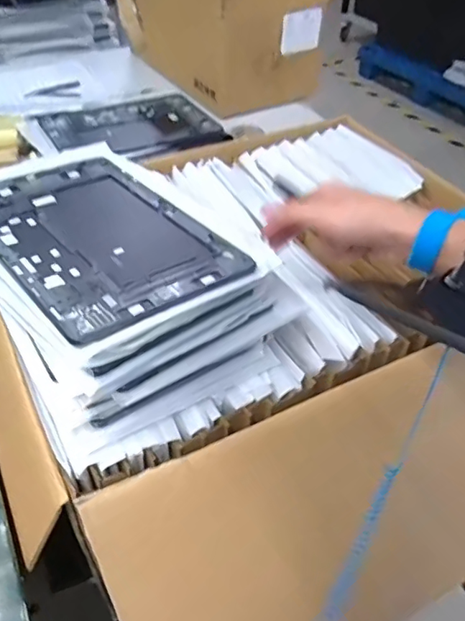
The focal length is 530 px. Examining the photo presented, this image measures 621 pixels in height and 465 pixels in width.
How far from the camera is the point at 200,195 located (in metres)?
0.724

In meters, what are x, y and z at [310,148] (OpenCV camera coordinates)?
(0.118, -0.243, 0.830)

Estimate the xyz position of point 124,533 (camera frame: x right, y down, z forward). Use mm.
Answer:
(-83, 171, 393)

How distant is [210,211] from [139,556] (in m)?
0.437

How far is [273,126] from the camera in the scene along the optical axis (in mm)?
995

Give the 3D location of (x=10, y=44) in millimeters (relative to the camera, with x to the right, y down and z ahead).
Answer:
(-702, -831, 1719)

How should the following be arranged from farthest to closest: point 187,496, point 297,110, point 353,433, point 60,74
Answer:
point 60,74 → point 297,110 → point 353,433 → point 187,496

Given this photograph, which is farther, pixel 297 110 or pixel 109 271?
pixel 297 110

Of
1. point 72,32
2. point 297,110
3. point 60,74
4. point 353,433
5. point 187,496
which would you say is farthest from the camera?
point 72,32

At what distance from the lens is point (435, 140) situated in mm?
2469

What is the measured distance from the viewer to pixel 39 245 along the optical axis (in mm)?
451

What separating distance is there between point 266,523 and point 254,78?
0.800 metres

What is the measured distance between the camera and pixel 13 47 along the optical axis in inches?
67.86

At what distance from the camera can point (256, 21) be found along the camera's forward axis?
938mm

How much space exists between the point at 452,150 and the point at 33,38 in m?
1.784

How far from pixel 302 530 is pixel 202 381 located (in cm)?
15.7

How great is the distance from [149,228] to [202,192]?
0.266 meters

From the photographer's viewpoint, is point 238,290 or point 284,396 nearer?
point 238,290

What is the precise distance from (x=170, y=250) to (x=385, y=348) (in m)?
0.234

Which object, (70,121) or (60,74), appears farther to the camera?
(60,74)

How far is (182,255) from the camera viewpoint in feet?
1.478

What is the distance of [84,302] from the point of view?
391 mm

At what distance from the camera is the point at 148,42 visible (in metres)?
1.154
